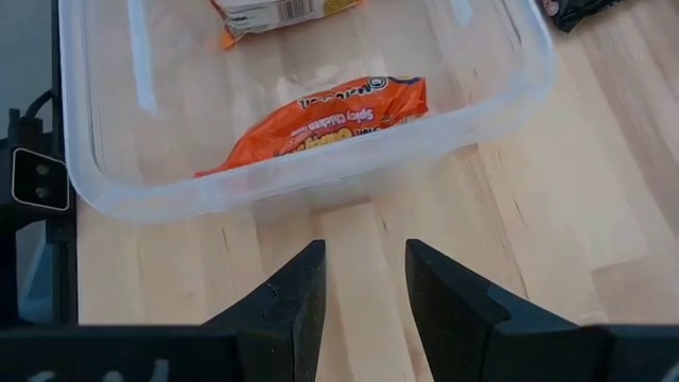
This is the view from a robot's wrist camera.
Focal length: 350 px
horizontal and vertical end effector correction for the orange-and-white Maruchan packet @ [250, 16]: left 3.3 in and up 3.7 in
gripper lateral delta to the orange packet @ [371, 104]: right 0.3 in
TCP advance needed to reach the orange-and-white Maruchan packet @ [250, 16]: 8.9 in
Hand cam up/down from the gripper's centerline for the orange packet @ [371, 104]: up
